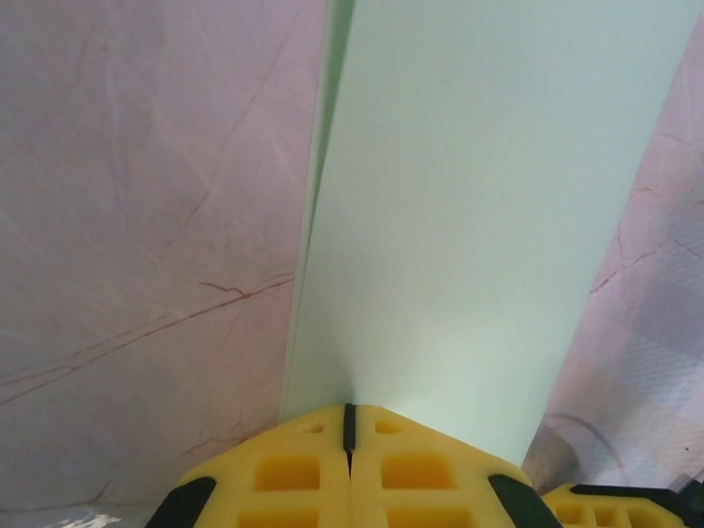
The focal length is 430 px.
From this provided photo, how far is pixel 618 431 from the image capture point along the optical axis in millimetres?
211

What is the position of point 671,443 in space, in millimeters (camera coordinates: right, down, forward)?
(218, 119, 286)

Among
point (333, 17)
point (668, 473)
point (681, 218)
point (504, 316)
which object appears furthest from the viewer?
point (668, 473)

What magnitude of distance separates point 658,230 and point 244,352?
15.4 cm

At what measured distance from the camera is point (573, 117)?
0.103 metres

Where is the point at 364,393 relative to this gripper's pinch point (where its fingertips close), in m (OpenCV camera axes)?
(0.003, -0.007, 0.002)

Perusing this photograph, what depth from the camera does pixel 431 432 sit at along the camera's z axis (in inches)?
2.97

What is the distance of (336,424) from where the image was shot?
80 millimetres

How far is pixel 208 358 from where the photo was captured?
0.070 meters

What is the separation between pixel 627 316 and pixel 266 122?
0.535 feet

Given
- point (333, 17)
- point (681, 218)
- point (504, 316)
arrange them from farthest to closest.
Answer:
point (681, 218), point (504, 316), point (333, 17)

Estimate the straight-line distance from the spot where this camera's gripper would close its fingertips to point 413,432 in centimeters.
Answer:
2.1

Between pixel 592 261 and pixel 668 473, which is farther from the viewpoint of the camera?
pixel 668 473

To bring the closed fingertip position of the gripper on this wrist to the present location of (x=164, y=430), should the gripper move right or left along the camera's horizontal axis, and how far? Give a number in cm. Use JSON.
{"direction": "left", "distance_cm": 3.1}

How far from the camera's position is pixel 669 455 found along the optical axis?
0.294 metres

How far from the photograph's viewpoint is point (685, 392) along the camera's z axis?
26.0cm

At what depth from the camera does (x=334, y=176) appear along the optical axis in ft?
0.235

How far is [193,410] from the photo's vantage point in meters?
0.072

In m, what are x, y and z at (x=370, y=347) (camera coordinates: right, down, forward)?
(0.005, 0.017, 0.090)

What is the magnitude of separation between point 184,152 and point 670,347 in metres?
0.243

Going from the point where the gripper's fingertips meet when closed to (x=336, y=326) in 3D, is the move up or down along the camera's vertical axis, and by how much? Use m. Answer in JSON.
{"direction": "up", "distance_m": 0.024}

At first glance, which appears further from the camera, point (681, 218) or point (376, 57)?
point (681, 218)

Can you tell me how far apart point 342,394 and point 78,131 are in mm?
67

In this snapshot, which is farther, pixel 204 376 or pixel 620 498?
pixel 620 498

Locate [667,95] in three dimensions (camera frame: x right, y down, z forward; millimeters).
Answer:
(93, -49, 124)

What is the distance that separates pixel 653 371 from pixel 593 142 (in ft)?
0.507

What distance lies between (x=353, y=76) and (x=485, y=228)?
49 millimetres
